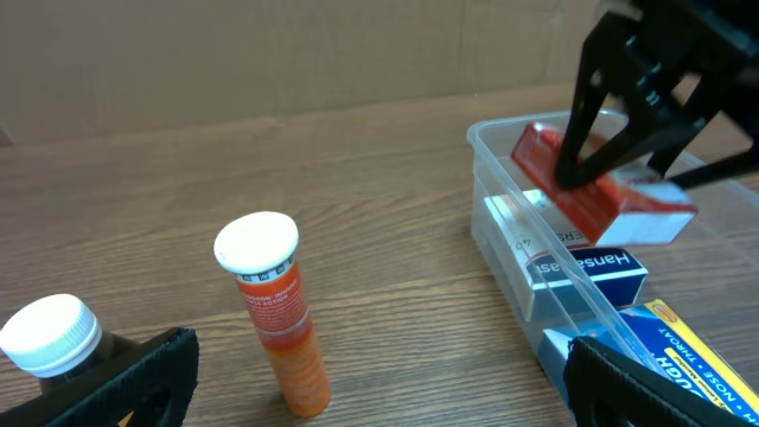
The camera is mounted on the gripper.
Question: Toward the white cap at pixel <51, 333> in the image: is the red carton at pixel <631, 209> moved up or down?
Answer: Down.

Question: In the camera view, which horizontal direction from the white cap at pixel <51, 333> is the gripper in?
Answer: Right.

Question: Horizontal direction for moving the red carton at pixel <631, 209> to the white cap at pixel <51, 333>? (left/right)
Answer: Left.

